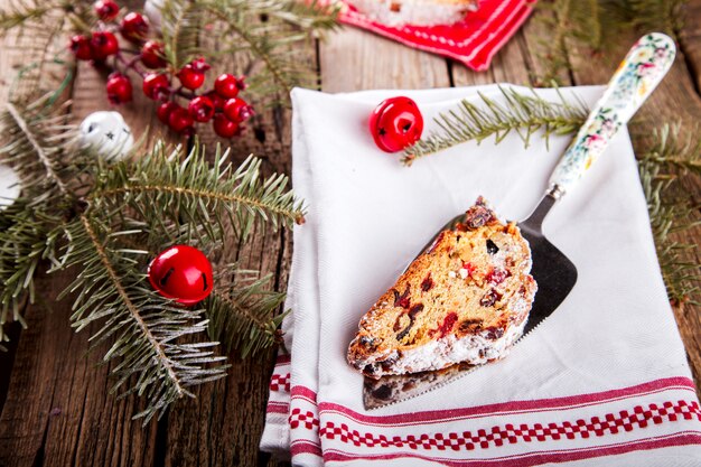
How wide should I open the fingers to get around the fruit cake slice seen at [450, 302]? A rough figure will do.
0.06 m
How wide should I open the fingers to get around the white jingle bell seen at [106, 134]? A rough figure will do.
0.03 m
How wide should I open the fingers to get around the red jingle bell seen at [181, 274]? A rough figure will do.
0.03 m
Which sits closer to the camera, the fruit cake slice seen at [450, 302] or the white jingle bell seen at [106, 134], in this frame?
The fruit cake slice
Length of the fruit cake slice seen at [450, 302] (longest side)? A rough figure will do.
0.10 m
